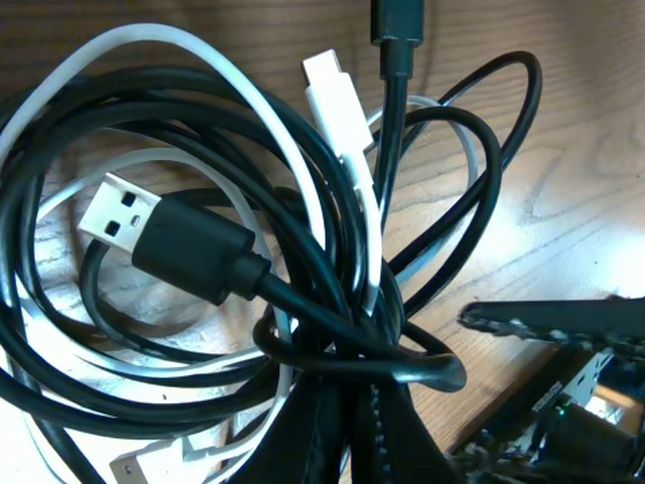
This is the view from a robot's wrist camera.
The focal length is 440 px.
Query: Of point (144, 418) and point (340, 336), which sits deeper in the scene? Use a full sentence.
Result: Of point (144, 418) and point (340, 336), the more remote from the camera is point (144, 418).
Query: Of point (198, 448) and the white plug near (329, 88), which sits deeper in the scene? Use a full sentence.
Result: Of point (198, 448) and the white plug near (329, 88), the more remote from the camera is point (198, 448).
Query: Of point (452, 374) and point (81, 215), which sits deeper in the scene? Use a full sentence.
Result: Of point (452, 374) and point (81, 215), the more remote from the camera is point (81, 215).
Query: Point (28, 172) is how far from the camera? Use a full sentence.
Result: From where the picture was taken, point (28, 172) is about 96mm away.
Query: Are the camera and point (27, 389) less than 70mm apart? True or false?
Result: false
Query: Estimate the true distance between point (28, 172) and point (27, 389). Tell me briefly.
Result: The distance of point (28, 172) from point (27, 389) is about 48mm.
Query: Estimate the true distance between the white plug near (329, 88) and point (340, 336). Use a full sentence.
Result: The segment joining the white plug near (329, 88) and point (340, 336) has a length of 48mm.
